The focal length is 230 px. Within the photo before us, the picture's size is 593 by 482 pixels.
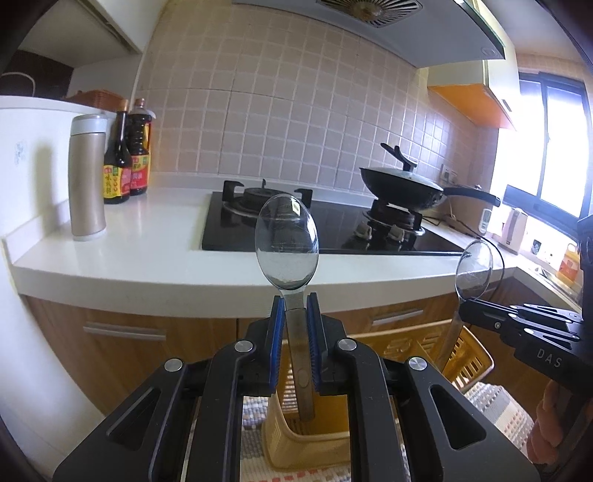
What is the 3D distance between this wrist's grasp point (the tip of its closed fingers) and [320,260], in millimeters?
220

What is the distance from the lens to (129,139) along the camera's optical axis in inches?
17.55

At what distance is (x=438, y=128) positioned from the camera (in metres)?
0.912

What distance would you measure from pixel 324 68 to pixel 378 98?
10.46 inches

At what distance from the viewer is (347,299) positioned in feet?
1.013

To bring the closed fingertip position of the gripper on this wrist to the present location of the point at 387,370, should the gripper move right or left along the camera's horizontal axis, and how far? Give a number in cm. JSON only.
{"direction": "right", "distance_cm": 3.3}

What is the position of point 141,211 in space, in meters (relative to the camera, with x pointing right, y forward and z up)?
(-0.337, 0.408, 0.074)

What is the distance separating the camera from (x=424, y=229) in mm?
677

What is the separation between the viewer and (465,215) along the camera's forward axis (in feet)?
2.982

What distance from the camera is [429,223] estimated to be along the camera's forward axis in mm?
874

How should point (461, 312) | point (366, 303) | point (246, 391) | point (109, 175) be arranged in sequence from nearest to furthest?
point (246, 391)
point (461, 312)
point (366, 303)
point (109, 175)

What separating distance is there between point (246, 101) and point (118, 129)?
0.432 m

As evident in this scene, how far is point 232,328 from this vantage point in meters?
0.276

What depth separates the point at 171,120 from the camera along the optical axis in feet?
1.939

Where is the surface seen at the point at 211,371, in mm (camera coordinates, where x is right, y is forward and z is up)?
(-28, 62, -41)

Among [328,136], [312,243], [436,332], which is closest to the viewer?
[312,243]

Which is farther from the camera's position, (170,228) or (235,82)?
(235,82)

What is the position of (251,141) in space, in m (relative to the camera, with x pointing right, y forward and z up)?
(-0.155, 0.714, 0.359)

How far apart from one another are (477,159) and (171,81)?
1.635 meters

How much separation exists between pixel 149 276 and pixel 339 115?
829mm

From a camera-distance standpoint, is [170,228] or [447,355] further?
[170,228]

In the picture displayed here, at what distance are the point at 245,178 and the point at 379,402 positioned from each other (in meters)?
0.788

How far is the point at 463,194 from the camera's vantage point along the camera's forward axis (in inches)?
17.89

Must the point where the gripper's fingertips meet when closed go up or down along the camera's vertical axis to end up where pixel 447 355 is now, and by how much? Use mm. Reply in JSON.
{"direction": "down", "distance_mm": 67}

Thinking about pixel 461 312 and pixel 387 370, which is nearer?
pixel 387 370

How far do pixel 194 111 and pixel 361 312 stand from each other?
0.756 metres

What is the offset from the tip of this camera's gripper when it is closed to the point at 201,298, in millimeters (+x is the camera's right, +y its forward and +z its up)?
(-109, 109, -25)
